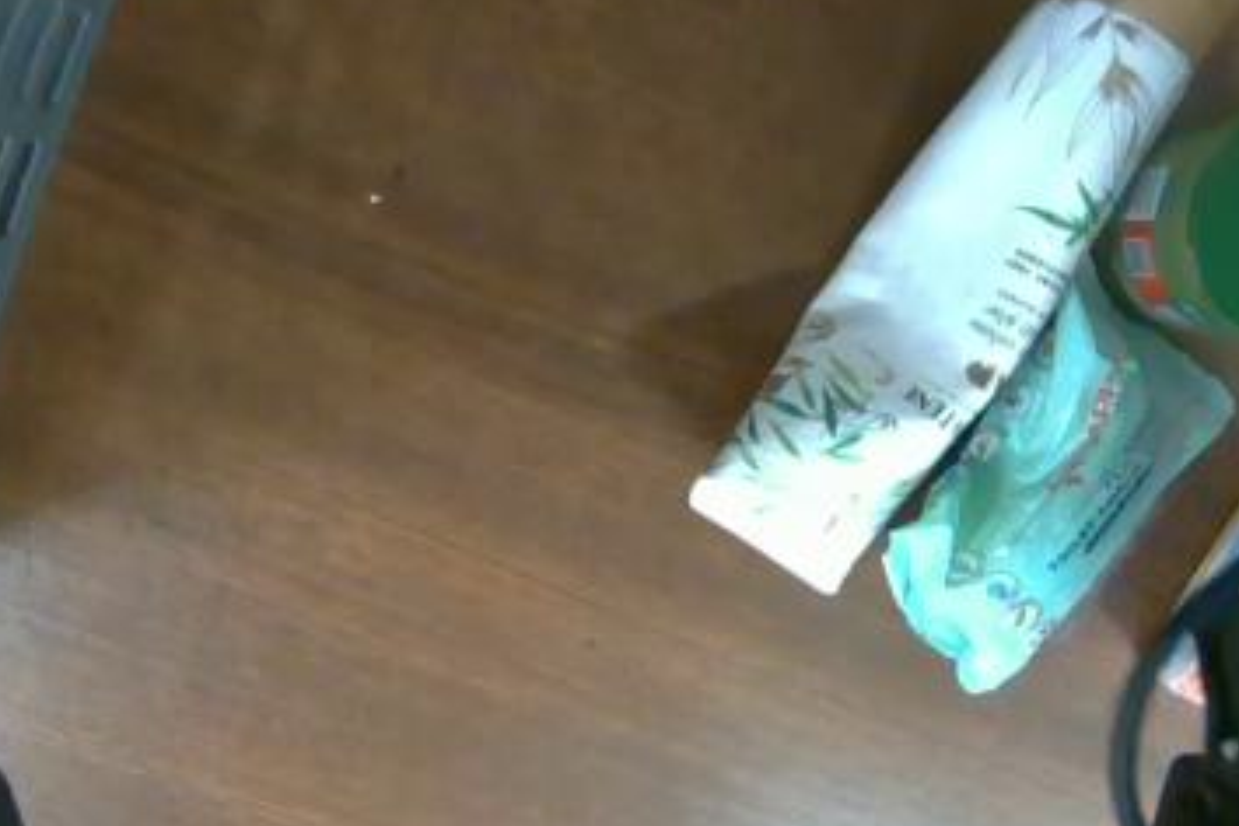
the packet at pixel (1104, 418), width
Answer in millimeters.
57 mm
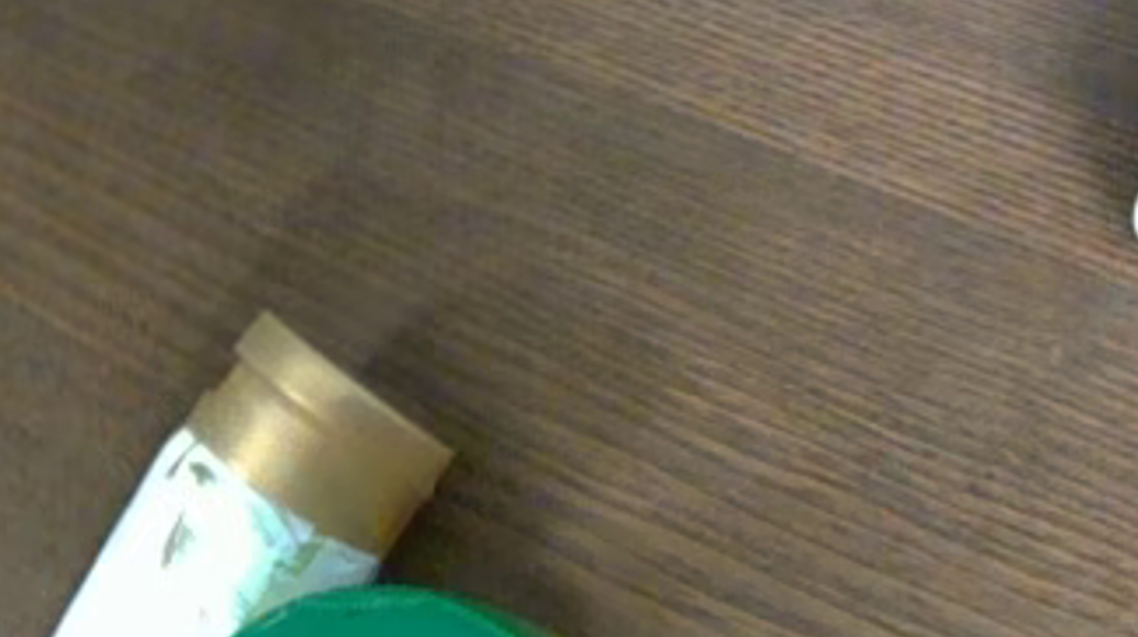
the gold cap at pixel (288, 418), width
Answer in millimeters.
25 mm
